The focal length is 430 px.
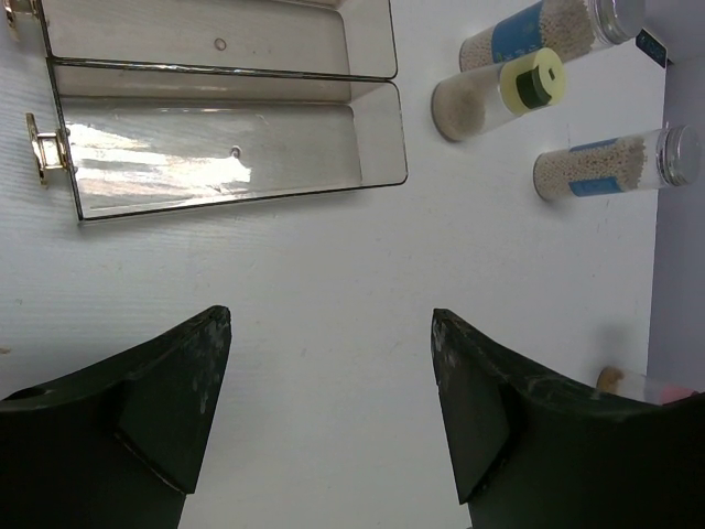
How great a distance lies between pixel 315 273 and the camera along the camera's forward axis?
0.364 meters

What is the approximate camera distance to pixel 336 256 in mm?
375

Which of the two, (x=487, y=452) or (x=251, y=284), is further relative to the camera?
(x=251, y=284)

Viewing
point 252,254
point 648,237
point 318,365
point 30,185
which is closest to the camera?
point 30,185

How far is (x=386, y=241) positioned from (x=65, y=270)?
0.833 feet

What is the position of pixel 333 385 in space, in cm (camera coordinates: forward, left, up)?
(37.7, 1.0, -10.1)

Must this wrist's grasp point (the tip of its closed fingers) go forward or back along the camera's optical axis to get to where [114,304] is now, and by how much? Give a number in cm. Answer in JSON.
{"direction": "forward", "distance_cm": 13.3}

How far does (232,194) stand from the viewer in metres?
0.322

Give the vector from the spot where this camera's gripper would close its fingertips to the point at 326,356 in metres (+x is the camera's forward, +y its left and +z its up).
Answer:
(0.223, 0.010, -0.059)

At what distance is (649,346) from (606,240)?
26.1 centimetres

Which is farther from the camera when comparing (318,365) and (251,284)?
(318,365)

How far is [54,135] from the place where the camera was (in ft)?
0.752

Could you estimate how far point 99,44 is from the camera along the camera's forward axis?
0.892 feet

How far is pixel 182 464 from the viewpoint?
0.352ft

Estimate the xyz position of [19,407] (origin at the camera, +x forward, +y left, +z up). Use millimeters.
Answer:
(61, 47, -20)

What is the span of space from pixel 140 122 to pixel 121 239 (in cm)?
7.9

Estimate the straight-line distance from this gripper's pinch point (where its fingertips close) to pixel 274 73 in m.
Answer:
0.194

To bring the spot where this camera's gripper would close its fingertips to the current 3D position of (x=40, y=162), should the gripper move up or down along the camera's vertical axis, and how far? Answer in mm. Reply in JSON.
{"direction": "up", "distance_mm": 72}

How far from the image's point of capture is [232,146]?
0.321 meters

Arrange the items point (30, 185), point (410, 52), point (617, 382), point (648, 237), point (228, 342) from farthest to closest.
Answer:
1. point (648, 237)
2. point (617, 382)
3. point (410, 52)
4. point (30, 185)
5. point (228, 342)

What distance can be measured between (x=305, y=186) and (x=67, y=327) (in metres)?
0.196

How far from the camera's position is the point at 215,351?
13.3 centimetres

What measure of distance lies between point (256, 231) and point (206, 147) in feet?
0.233

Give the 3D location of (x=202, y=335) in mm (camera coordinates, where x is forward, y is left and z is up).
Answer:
(121, 40, -19)

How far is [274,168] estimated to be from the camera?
0.340 m

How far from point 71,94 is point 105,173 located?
0.163ft

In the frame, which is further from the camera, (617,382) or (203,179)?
(617,382)
